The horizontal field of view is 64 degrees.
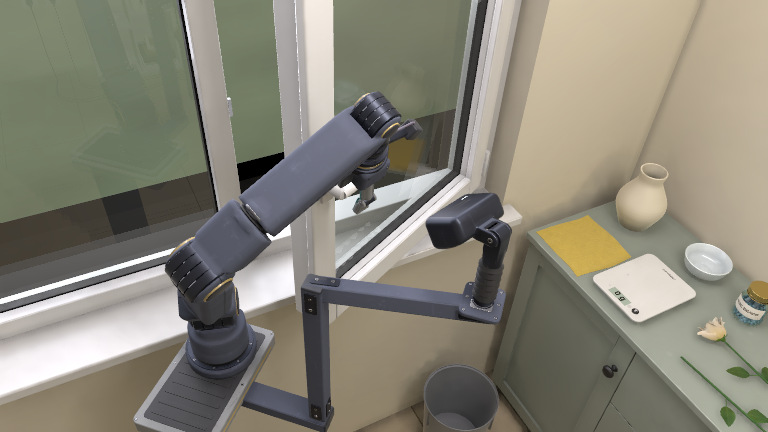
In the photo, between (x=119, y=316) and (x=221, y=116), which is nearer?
(x=221, y=116)

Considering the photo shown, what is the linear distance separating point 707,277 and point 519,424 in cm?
89.6

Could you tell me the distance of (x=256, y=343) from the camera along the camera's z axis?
119.7 cm

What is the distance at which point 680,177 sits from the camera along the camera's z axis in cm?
178.3

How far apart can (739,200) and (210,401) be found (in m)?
1.403

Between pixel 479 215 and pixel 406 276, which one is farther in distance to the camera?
pixel 406 276

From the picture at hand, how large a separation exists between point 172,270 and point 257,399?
0.465m

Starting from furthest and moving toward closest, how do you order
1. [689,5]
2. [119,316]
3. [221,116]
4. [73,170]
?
1. [73,170]
2. [689,5]
3. [119,316]
4. [221,116]

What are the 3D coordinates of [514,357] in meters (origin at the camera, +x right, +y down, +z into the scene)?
(0.438, 0.475, 2.079)

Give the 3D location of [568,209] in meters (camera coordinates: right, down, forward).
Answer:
(0.566, -0.020, 1.900)

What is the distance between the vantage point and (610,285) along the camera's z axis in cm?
160.6

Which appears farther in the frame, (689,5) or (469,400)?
(469,400)

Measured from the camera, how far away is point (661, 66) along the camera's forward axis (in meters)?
1.667

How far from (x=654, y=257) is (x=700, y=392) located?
408 millimetres

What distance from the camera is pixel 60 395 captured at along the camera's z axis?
138.4cm

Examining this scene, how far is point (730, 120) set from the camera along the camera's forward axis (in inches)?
62.69

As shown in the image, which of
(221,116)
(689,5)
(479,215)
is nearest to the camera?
(479,215)

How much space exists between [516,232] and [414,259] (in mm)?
413

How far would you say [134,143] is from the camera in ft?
9.972

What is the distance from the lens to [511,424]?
219.9 cm

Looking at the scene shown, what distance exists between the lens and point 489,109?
1531 mm

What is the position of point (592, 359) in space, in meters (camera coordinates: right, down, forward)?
(0.571, 0.393, 1.696)

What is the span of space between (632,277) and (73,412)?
4.653 feet
